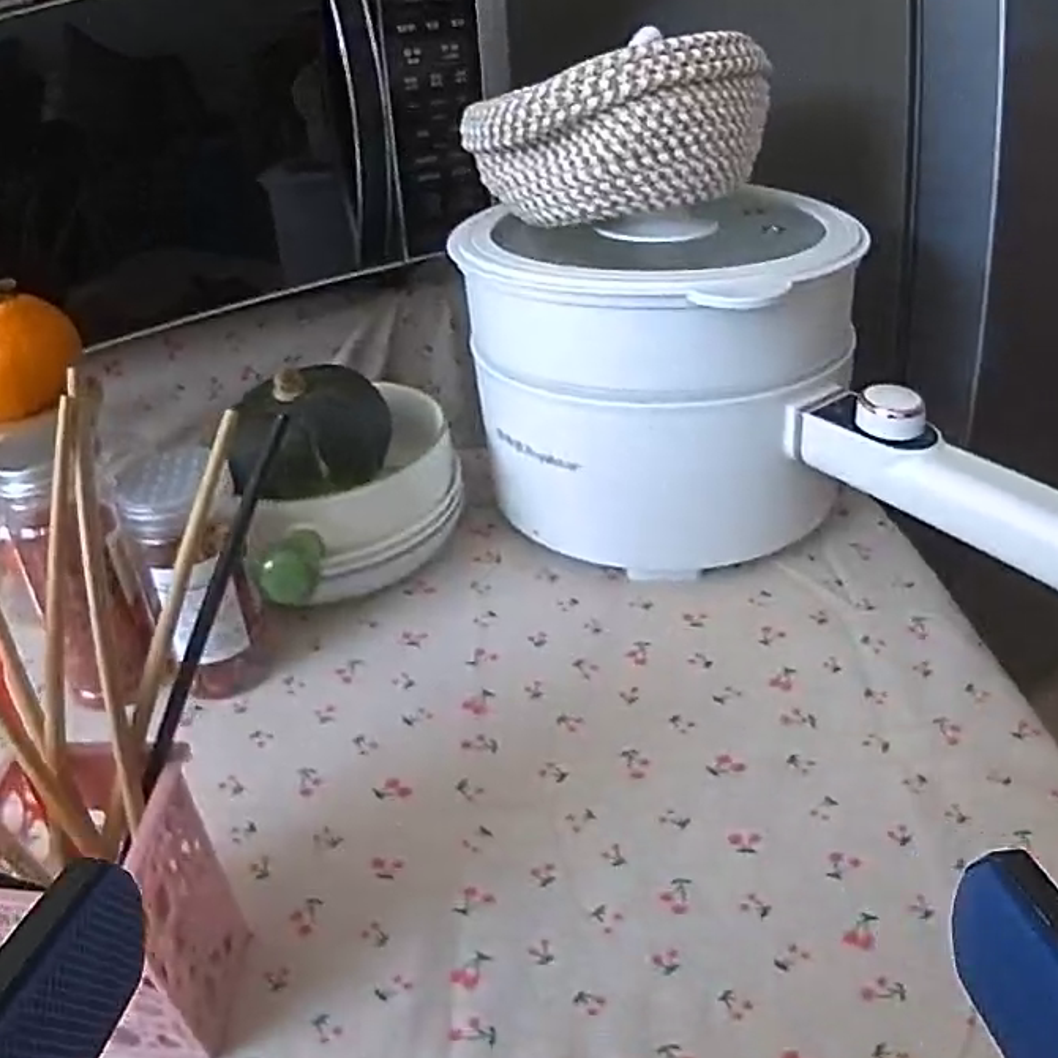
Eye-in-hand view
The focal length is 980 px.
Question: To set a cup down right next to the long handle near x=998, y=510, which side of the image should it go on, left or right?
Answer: Right.

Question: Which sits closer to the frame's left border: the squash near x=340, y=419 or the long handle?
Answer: The squash.

